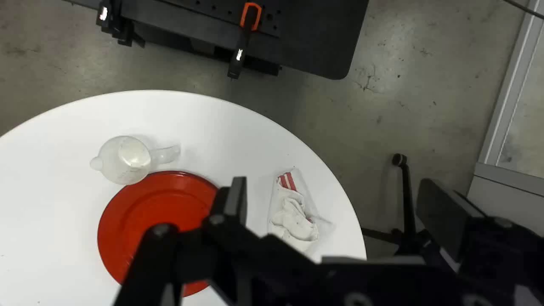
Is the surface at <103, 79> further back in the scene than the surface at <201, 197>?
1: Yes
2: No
1
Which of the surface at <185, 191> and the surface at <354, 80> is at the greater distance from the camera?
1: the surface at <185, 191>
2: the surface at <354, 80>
2
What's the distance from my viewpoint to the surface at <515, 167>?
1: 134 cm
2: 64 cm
1
